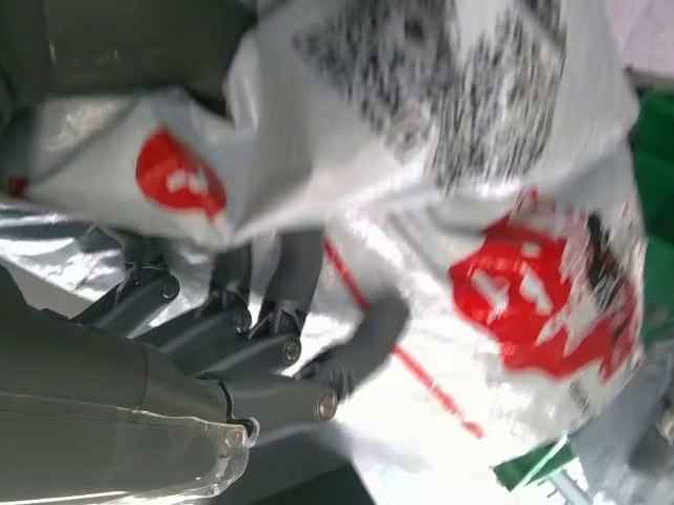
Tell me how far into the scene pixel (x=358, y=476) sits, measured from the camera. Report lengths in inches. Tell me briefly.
The distance between the lens and pixel (x=358, y=476) is 16.8 inches.
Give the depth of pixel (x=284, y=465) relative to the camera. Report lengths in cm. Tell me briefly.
Pixel (x=284, y=465) is at a depth of 38.8 centimetres.
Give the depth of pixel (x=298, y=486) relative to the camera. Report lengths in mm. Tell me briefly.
The estimated depth of pixel (x=298, y=486) from the camera is 409 millimetres.
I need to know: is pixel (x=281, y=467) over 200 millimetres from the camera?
Yep
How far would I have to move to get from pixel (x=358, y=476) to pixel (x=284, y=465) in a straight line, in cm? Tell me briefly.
Taking depth into account, pixel (x=358, y=476) and pixel (x=284, y=465) are 7.9 centimetres apart.
